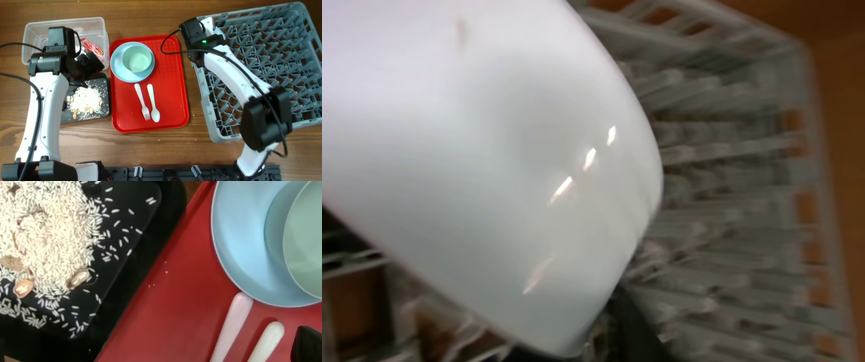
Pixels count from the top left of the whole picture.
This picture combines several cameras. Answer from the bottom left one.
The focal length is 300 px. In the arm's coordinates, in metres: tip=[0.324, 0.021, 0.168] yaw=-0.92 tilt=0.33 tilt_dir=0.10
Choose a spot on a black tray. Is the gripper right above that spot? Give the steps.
Black tray: pixel (129, 187)
Going straight down, the gripper lands at: (110, 238)
Offset right in the picture ~ 0.016 m
Offset up in the picture ~ 0.044 m
Picture right, in the arm's axes = (cos(yaw), sin(yaw)) = (cos(-0.92), sin(-0.92)) = (0.606, -0.796)
Picture up, in the arm's axes = (-sin(yaw), cos(yaw)) = (0.796, 0.606)
Move = offset right * picture right + offset up * picture up = 0.016 * (0.606, -0.796) + 0.044 * (0.796, 0.606) = (0.045, 0.014) m
Target = tip + move = (0.324, 0.021) + (0.045, 0.014) = (0.369, 0.035) m
Length of the move = sqrt(0.045**2 + 0.014**2) = 0.047 m
Lined up (within 0.02 m)? 0.047 >= 0.02, so no
